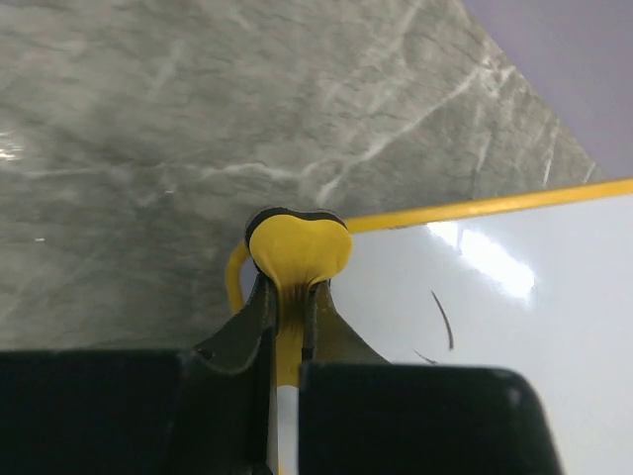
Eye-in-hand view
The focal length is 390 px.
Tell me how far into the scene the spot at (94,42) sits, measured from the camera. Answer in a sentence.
That's 5.6 inches.

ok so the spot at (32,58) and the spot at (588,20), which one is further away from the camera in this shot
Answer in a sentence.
The spot at (588,20) is deeper.

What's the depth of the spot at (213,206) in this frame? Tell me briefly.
Looks like 6.9 inches.

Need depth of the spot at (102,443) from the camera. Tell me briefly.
Roughly 1.2 inches.

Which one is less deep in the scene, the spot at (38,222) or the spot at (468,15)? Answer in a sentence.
The spot at (38,222) sits closer.

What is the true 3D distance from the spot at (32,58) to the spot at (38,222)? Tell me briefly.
Close to 2.2 inches.

